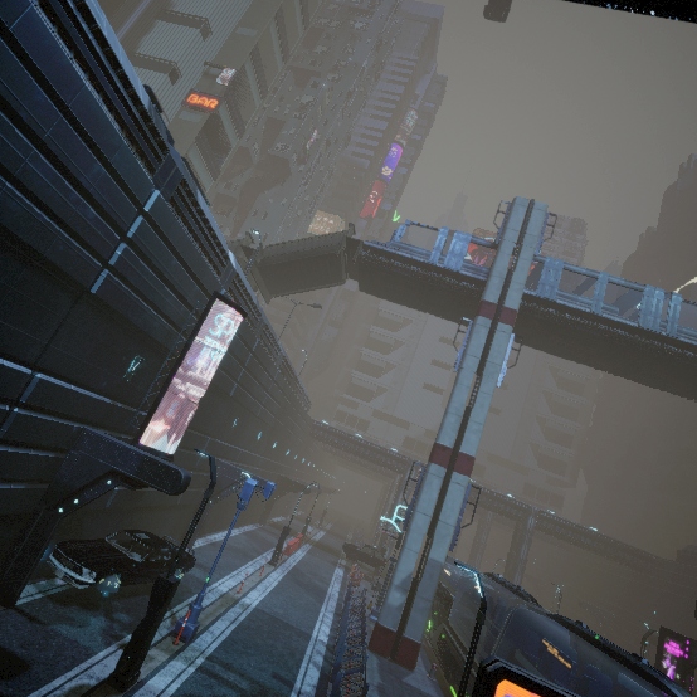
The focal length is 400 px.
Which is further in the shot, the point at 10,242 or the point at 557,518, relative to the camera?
the point at 557,518

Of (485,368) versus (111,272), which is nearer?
(111,272)

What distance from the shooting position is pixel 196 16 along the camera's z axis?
3772 centimetres

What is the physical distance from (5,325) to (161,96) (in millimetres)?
35344

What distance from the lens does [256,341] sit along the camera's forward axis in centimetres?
2263

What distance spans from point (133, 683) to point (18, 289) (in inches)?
387

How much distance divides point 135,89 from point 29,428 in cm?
917

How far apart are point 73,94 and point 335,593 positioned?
27.8 metres

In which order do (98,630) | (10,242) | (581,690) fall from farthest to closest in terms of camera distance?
(98,630) → (581,690) → (10,242)

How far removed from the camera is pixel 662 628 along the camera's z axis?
2221cm

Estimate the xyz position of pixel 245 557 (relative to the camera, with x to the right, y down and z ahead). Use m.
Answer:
(-6.50, 13.20, 24.93)

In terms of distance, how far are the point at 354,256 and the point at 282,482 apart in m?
24.5

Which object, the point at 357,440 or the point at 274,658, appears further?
the point at 357,440

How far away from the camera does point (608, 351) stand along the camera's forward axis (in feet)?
86.2

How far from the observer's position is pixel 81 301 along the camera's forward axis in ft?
34.5

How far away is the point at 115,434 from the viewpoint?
13.4m

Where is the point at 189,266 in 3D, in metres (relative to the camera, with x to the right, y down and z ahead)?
(-5.73, -2.95, 14.26)

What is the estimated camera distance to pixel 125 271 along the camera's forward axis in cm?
1139

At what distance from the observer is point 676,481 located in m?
61.0

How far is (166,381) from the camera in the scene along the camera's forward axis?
48.0ft

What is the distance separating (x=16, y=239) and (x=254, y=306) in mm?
13858

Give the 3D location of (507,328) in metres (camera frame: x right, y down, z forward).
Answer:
(9.14, -1.12, 23.64)

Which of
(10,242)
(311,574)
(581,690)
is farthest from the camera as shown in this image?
(311,574)
